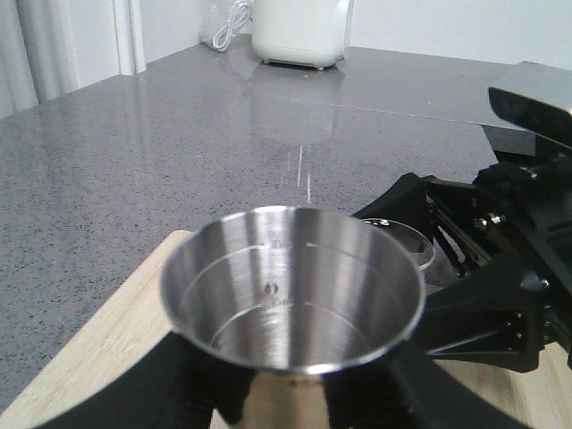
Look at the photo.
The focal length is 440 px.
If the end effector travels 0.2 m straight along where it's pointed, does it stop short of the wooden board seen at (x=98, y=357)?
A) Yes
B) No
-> B
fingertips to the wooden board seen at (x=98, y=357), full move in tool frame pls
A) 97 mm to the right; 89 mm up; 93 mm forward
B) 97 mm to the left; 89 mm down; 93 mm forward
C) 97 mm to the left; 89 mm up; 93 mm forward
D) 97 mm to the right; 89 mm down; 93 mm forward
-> B
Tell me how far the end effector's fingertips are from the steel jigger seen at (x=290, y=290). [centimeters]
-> 1.6 cm
